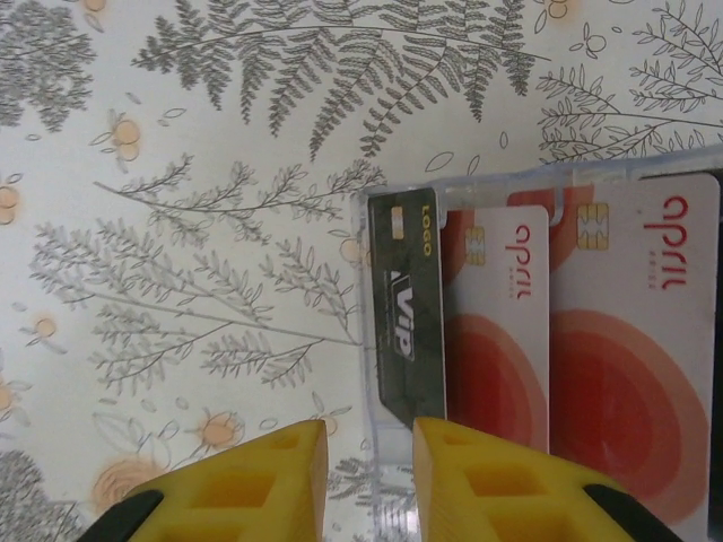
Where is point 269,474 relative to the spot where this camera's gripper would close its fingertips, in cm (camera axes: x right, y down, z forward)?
(-1.6, -0.3, -2.3)

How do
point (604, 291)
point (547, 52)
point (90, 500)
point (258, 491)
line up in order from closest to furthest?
1. point (258, 491)
2. point (604, 291)
3. point (547, 52)
4. point (90, 500)

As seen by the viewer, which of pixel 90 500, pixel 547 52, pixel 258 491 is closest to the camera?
pixel 258 491

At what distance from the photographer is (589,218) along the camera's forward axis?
4.16 inches

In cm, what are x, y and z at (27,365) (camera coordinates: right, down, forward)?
(-15.2, 4.3, 19.7)

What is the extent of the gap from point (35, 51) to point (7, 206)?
66 mm

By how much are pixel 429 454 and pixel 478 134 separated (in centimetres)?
13.5

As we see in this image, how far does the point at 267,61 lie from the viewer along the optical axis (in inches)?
6.86

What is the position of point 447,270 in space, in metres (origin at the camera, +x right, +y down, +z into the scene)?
(0.027, 0.000, 0.141)

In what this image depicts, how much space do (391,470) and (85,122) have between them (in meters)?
0.197

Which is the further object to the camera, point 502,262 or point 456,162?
point 456,162

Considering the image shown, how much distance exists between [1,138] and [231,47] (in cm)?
10.6

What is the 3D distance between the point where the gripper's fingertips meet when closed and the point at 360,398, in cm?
9.8

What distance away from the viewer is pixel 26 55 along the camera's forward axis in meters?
0.179

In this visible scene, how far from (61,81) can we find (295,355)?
149mm

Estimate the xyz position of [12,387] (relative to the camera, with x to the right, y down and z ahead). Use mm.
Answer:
(-161, 53, 199)

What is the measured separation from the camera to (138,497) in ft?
0.203

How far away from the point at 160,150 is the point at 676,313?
0.603 feet

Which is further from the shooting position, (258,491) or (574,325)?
(574,325)

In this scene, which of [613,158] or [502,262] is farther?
[613,158]

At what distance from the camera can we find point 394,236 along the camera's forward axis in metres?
0.153

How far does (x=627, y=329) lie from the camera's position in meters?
0.099

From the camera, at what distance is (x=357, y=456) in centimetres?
19.3

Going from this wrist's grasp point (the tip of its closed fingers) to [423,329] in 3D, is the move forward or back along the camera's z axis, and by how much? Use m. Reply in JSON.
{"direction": "forward", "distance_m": 0.050}

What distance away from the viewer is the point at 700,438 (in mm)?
91

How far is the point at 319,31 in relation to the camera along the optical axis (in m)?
0.172

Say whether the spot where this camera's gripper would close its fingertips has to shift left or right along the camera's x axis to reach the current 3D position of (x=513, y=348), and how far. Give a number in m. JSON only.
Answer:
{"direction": "right", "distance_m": 0.040}
